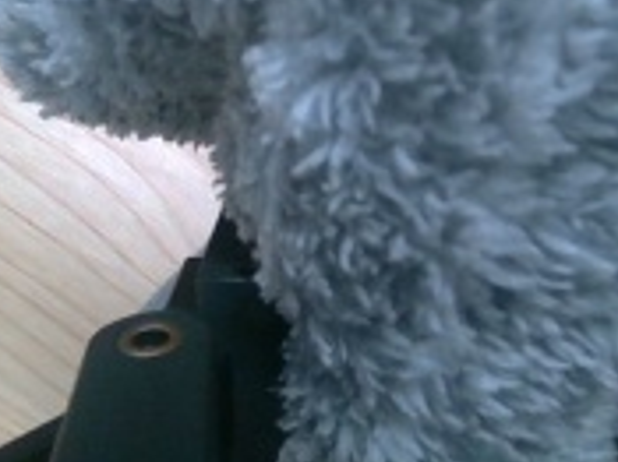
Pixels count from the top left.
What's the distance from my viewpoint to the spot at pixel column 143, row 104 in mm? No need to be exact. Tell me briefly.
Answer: That's 74 mm.
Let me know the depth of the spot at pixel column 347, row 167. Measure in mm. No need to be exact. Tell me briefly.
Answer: I'd estimate 62 mm.
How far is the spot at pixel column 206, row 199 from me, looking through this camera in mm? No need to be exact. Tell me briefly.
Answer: Depth: 185 mm.
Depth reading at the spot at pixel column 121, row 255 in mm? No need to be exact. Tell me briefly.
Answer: The spot at pixel column 121, row 255 sits about 182 mm away.
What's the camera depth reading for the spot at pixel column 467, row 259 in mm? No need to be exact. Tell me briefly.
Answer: 63 mm or so.
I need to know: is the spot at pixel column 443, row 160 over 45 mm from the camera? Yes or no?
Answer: yes
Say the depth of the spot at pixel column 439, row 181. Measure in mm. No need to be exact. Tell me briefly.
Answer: About 61 mm from the camera.
